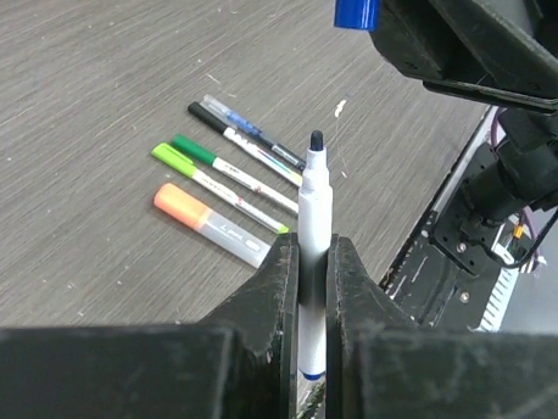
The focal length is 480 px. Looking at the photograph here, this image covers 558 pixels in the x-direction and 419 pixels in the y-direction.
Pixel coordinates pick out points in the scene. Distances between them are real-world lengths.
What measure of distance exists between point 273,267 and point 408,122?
519 millimetres

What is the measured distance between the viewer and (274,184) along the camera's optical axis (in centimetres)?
47.1

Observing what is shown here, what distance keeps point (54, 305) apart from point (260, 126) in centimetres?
25.3

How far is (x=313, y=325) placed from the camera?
13.0cm

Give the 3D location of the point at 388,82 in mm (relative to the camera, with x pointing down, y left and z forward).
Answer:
(-167, -143, 610)

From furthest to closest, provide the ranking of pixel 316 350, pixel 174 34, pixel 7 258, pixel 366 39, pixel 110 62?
pixel 366 39
pixel 174 34
pixel 110 62
pixel 7 258
pixel 316 350

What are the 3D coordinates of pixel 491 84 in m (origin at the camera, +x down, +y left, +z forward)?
(-0.038, -0.066, 0.141)

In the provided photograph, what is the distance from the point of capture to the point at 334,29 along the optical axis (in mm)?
614

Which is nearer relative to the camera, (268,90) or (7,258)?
(7,258)

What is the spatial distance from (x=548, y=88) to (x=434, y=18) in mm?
36

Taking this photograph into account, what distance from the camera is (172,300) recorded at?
0.39m

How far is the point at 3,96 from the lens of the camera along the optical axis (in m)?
0.41

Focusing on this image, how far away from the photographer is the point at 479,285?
1.672 ft

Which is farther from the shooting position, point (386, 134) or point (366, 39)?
point (366, 39)

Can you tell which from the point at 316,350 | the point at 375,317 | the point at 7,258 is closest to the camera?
the point at 375,317

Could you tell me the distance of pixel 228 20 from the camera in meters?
0.55

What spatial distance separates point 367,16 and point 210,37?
466 mm

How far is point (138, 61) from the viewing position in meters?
0.47

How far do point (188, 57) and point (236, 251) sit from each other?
0.722 feet

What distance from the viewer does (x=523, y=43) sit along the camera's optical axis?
0.11 meters

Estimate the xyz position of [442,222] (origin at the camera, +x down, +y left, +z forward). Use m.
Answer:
(0.014, -0.184, 0.523)

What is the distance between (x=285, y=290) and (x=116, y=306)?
0.995 feet

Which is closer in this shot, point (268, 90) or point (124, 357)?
point (124, 357)
